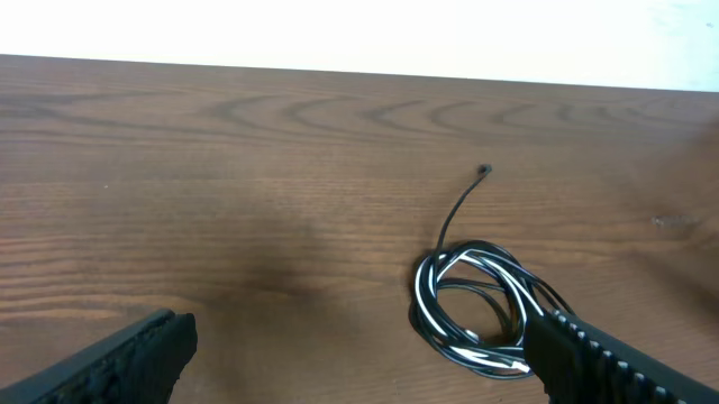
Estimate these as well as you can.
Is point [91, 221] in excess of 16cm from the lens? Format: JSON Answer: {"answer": true}
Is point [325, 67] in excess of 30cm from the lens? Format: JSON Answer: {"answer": true}
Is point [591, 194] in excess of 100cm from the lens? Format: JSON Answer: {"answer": false}
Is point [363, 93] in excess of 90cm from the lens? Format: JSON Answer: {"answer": false}
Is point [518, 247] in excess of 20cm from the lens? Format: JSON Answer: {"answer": true}
